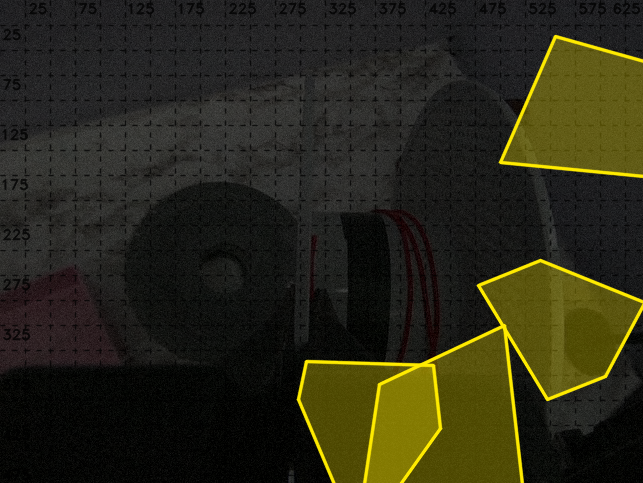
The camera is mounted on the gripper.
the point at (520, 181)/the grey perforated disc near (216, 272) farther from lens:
the grey perforated disc near (216, 272)
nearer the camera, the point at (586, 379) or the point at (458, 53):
the point at (586, 379)
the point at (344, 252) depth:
16.2 cm
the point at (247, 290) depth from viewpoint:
42.7 cm
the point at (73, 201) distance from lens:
45.3 cm
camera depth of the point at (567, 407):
61.3 cm
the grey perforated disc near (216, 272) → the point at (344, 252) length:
35.1 cm
